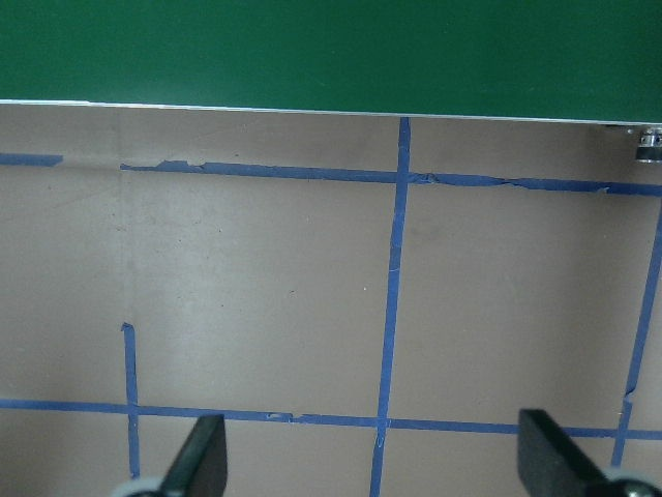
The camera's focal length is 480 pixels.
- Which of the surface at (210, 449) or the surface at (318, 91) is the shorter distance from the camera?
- The surface at (210, 449).
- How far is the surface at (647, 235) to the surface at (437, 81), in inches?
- 10.0 inches.
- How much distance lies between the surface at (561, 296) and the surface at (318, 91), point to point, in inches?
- 11.5 inches.
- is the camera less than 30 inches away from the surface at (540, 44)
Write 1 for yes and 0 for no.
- 1
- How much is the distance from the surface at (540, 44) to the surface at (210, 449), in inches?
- 13.3 inches.
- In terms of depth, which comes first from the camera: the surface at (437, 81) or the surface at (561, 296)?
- The surface at (437, 81).
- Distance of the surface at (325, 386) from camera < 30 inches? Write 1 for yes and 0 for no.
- 1
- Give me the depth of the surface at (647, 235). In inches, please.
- 17.1 inches.
